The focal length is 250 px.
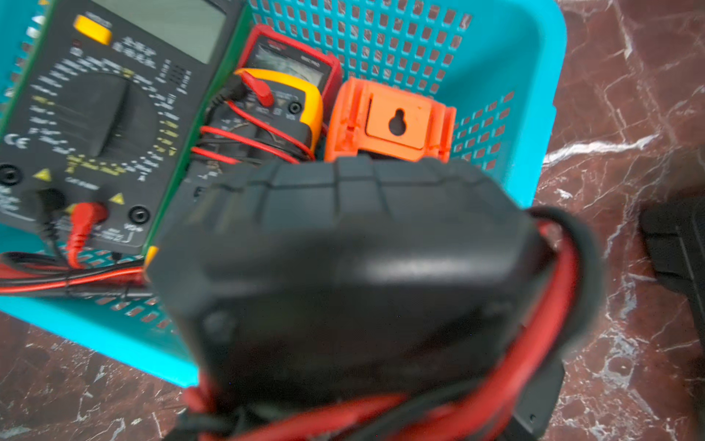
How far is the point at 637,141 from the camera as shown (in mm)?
236

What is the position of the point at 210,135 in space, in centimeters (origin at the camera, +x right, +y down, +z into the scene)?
(-8.3, -4.7, 15.2)

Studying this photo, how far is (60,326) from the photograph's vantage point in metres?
0.14

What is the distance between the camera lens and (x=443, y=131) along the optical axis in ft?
0.53

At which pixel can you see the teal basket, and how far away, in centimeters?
[526, 76], 14.5 centimeters

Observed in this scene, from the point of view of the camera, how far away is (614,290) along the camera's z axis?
0.23 m

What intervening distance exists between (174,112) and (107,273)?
10.0cm

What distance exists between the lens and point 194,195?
5.75 inches

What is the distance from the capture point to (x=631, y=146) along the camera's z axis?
0.24m

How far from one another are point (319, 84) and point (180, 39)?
93 millimetres

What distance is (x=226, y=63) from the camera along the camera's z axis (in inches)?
6.35

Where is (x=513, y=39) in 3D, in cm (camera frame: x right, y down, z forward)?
(10.5, -10.4, 15.5)

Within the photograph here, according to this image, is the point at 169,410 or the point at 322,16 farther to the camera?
the point at 169,410

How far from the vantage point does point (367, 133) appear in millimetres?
156

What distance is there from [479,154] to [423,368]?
0.496ft

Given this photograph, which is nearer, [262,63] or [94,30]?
[94,30]

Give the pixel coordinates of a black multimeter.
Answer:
(362,267)

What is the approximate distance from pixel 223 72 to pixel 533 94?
0.19m
